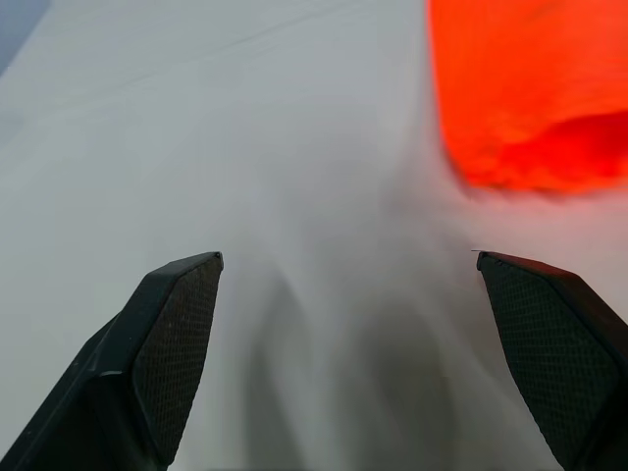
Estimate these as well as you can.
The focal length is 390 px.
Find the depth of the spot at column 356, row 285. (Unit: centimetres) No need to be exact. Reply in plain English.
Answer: In camera coordinates, the spot at column 356, row 285 has a depth of 13 cm.
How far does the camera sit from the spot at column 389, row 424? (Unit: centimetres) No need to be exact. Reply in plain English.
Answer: In this image, the depth of the spot at column 389, row 424 is roughly 10 cm.
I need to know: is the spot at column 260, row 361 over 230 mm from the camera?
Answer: Nope.
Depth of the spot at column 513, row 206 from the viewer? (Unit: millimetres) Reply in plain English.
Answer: The spot at column 513, row 206 lies at roughly 127 mm from the camera.
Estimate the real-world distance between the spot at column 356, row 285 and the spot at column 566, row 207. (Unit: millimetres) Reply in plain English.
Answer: The Euclidean distance from the spot at column 356, row 285 to the spot at column 566, row 207 measures 71 mm.
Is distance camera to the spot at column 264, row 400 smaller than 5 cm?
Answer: Nope.
